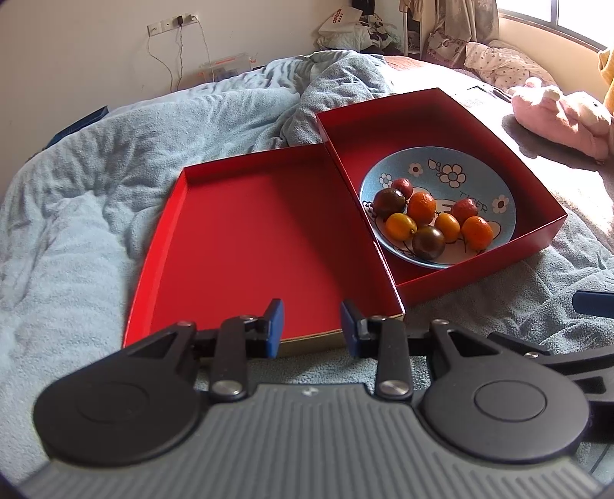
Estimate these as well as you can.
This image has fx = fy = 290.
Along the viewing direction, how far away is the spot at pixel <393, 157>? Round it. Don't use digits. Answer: Thirty-eight centimetres
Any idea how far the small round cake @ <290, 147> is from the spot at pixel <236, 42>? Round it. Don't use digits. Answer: Small round cake not found
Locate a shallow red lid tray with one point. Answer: <250, 238>
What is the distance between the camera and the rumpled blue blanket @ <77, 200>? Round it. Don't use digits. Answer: Thirty-five centimetres
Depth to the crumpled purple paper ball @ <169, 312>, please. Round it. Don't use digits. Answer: Can't see any crumpled purple paper ball
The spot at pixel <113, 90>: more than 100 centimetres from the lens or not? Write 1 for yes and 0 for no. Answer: 1
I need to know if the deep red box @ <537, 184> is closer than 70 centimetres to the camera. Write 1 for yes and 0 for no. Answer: 1
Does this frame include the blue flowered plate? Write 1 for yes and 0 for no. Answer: 1
